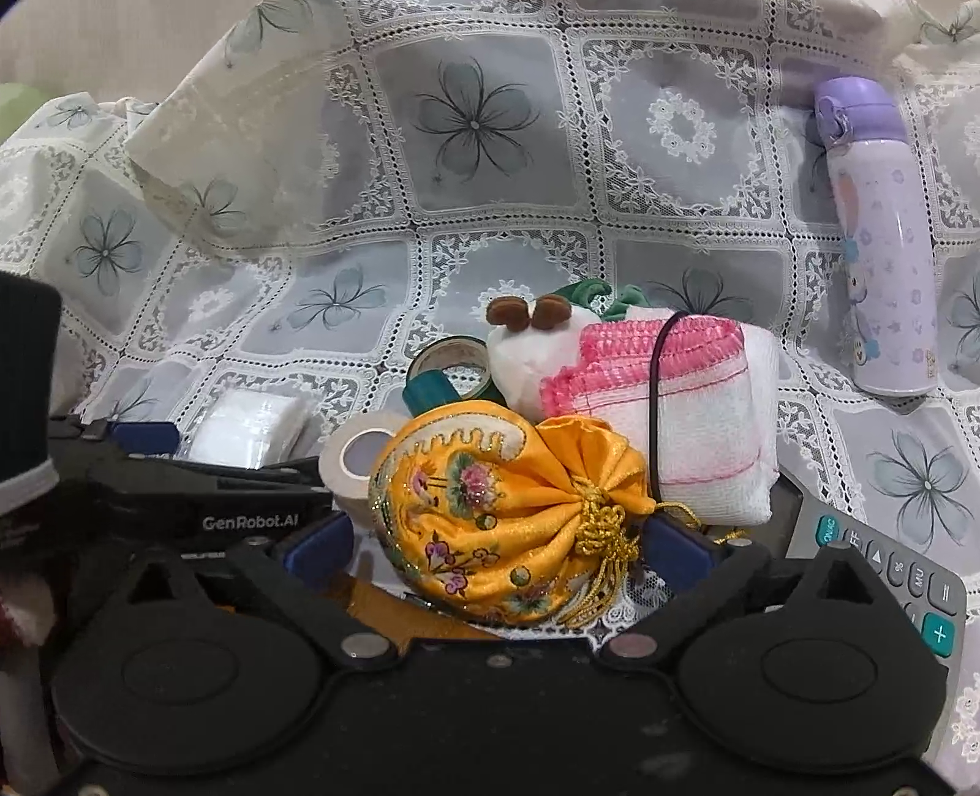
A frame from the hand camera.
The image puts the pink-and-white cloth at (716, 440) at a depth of 132 mm.
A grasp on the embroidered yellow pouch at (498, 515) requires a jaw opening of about 84 mm.
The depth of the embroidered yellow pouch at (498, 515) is 130 mm.
